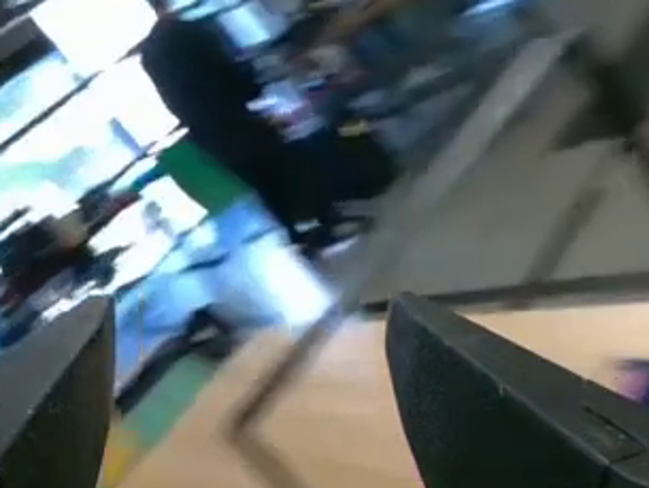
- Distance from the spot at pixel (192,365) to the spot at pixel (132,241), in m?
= 3.130
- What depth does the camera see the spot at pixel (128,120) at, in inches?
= 159.7
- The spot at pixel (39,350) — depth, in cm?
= 8.0
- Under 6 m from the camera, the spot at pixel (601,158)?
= Yes.
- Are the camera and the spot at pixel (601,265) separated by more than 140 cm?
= Yes.
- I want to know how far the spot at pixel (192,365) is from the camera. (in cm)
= 79.9
